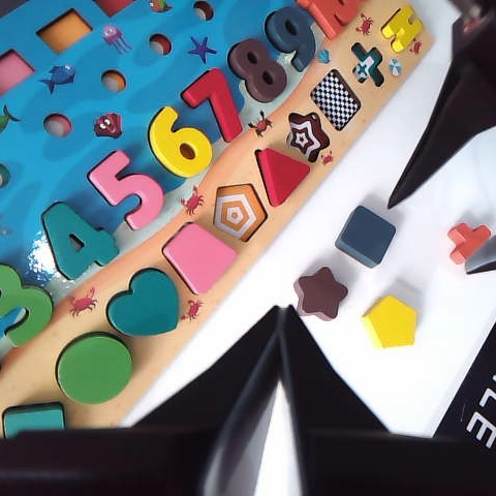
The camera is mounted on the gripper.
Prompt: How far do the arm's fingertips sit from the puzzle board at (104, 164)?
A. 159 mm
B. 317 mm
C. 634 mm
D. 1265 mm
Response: A

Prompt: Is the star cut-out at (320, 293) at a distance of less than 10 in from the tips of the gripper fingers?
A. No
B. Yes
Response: B

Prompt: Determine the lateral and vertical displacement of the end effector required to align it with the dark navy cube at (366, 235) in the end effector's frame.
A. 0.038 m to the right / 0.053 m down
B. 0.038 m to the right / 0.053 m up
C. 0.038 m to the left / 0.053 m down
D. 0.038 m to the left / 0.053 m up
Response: A

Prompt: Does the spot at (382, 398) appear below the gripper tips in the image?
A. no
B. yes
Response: B

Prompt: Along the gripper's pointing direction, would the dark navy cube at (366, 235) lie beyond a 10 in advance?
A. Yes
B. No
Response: B

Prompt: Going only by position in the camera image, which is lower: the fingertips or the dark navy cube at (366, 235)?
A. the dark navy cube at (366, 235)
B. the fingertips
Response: B

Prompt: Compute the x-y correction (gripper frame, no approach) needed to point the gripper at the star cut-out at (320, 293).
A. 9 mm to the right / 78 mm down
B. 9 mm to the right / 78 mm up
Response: A

